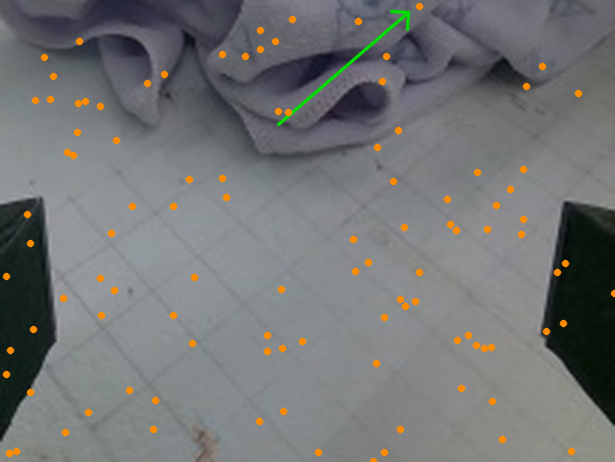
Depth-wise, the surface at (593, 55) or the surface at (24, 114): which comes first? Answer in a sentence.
That's the surface at (24, 114).
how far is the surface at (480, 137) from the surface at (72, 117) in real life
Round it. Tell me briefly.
Somewhere around 0.16 metres.
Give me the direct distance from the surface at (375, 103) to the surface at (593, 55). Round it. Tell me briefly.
roughly 0.12 metres
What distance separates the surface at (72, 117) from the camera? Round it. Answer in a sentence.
Its depth is about 0.23 metres.
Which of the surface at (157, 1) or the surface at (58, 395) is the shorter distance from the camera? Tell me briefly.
The surface at (58, 395).
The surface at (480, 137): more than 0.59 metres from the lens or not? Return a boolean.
False
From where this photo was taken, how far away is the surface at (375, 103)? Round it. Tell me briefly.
Approximately 0.23 metres.
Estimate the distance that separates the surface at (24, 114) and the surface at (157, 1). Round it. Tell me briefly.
roughly 0.07 metres
